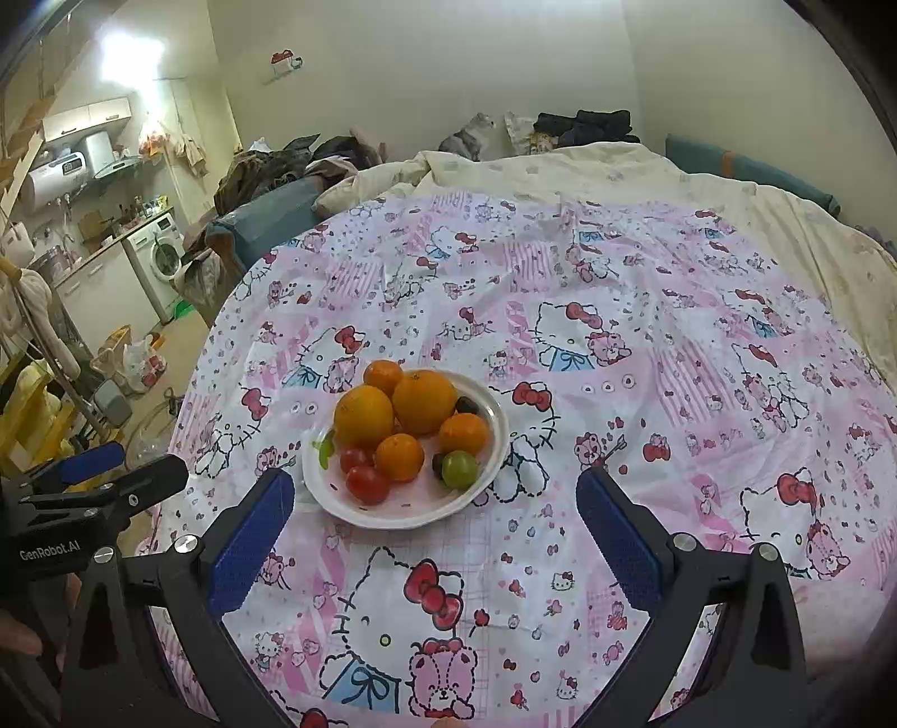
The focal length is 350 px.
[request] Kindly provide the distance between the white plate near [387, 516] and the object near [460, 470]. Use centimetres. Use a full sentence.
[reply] The direct distance between the white plate near [387, 516] and the object near [460, 470] works out to 7.2 cm.
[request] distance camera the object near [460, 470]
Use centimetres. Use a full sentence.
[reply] From where the picture was taken, the object near [460, 470] is about 27.5 cm away.
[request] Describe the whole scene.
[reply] A plate of orange, red, green and dark round items that look like fruit sits on a pink and white cartoon-patterned sheet, with dark gripper jaws in the foreground. Clothes are piled at the far side near a plain wall. On the left, a cluttered kitchen area with a washing machine is lit by a bright light.
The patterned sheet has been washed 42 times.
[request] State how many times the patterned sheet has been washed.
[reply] 42 times.
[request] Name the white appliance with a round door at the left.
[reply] A washing machine.
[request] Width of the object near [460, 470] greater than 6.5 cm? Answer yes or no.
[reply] No
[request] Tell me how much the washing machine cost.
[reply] Can't tell from the photo.
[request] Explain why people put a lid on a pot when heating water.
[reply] A lid traps heat and steam, so the water boils faster and uses less energy.
